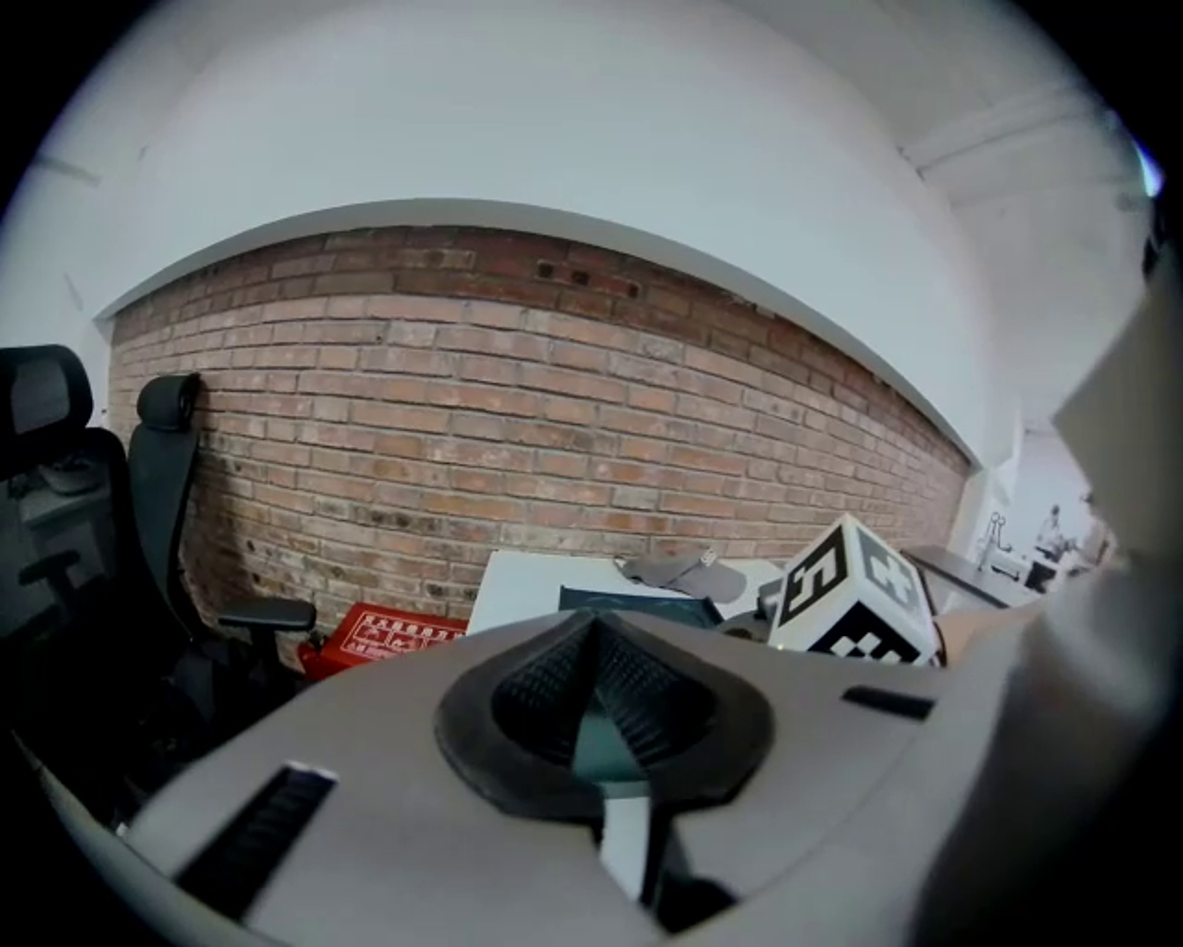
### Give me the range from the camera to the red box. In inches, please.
19.8

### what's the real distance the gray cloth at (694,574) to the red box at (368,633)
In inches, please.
30.0

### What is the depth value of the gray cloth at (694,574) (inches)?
21.6

